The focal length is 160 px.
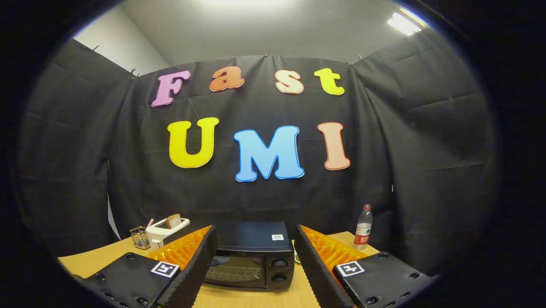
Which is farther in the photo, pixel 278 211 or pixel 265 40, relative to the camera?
pixel 265 40

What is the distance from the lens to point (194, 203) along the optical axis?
2.420ft

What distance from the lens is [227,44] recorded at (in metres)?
1.59

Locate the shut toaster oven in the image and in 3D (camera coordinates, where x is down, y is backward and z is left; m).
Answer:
[251, 254], at (0.254, -0.287, 0.043)

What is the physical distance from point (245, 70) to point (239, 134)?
0.52 metres

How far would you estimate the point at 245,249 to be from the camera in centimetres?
29.6

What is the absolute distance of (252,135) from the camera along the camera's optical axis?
2.720 feet

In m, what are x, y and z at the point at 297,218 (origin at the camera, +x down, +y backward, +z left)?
(0.378, -0.766, -0.130)

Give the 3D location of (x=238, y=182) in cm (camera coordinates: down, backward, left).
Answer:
(16.4, -78.0, 17.1)

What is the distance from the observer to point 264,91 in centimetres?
88.9

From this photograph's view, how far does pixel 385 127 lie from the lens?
28.82 inches

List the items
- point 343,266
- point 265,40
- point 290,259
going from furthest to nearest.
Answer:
1. point 265,40
2. point 290,259
3. point 343,266

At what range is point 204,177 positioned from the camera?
76.9 centimetres

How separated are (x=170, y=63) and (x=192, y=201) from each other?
242.5cm

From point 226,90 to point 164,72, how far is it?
596 mm

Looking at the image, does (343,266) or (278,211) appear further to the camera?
(278,211)

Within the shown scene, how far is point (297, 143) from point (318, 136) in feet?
0.42

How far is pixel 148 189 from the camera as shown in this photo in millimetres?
709
